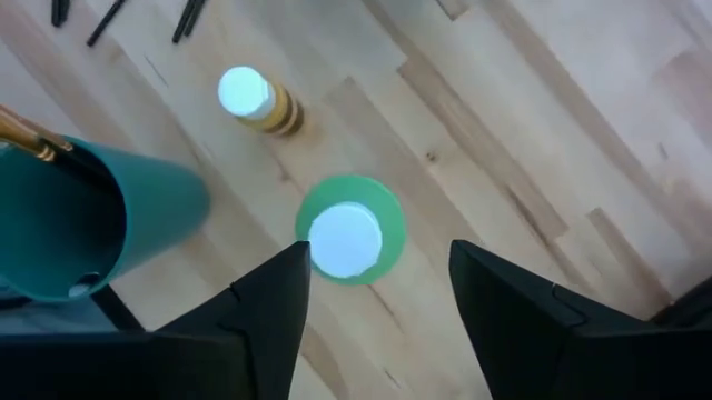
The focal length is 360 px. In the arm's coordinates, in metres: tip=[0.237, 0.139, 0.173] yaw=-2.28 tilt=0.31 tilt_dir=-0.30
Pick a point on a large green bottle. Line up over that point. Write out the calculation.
Large green bottle: at (347, 240)
Where the gripper would land: (393, 232)
Gap right in the image: about -0.016 m
Gap up in the image: about 0.001 m
Image right, in the arm's axes = (cos(yaw), sin(yaw)) = (cos(-2.28), sin(-2.28)) = (-0.651, -0.759)
Image up, in the arm's axes = (-sin(yaw), cos(yaw)) = (0.759, -0.651)
Move = gap right * image right + gap up * image up = -0.016 * (-0.651, -0.759) + 0.001 * (0.759, -0.651) = (0.011, 0.011) m
New position = tip + move = (0.237, 0.139) + (0.011, 0.011) = (0.248, 0.150) m
Distance to move = sqrt(0.011^2 + 0.011^2) = 0.016 m
Lined up before moving (within 0.02 m)? 0.016 < 0.02, so yes
